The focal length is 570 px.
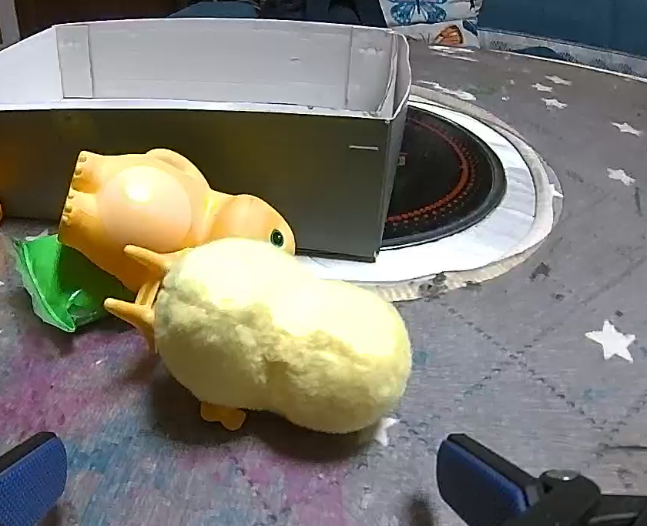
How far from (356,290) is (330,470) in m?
0.06

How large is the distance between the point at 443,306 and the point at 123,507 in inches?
5.99

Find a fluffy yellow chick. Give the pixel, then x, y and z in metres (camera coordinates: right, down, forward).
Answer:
(283, 337), at (-0.011, 0.021, 0.160)

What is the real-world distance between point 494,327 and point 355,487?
0.323 feet

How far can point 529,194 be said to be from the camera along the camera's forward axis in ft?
1.12

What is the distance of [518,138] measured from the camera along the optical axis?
411mm

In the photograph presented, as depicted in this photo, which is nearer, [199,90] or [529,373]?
[529,373]

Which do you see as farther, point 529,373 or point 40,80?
point 40,80

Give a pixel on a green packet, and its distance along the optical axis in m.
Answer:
[59,283], 0.211 m

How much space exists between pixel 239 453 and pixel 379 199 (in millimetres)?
129

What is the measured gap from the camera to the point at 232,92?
0.43m

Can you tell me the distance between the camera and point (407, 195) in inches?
13.02

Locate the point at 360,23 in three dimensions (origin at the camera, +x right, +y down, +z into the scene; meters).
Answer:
(0.107, -0.620, 1.396)

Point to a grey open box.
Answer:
(175, 137)

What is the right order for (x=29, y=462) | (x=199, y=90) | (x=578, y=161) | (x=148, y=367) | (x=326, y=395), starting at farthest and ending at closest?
(x=199, y=90), (x=578, y=161), (x=148, y=367), (x=326, y=395), (x=29, y=462)

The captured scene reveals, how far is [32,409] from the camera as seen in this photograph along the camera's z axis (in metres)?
0.18

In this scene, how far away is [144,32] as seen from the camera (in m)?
0.41

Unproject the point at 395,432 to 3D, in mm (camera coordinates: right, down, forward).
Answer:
(25, 57, 187)

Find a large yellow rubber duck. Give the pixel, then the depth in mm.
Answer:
(159, 214), 202 mm

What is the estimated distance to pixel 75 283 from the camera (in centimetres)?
21.1

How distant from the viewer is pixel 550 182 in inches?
13.75

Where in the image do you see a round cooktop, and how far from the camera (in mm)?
[460,175], 357 mm
